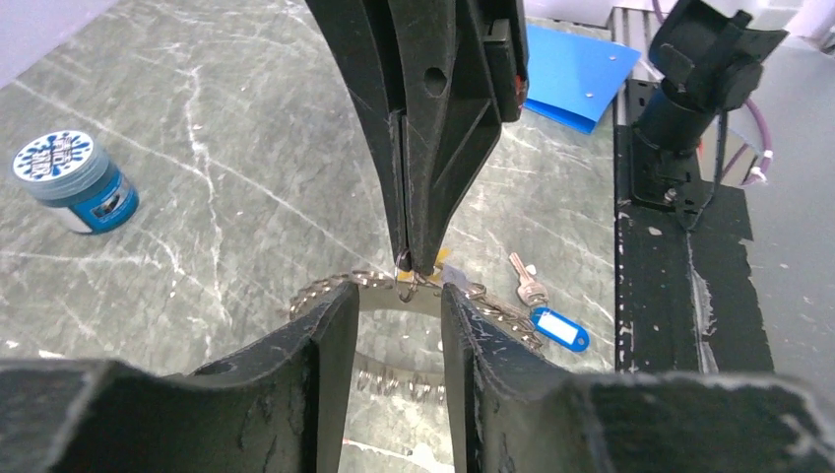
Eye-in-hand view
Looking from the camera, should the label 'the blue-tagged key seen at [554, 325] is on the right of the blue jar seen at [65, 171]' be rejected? no
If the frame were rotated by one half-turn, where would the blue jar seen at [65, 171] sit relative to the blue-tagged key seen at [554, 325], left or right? right
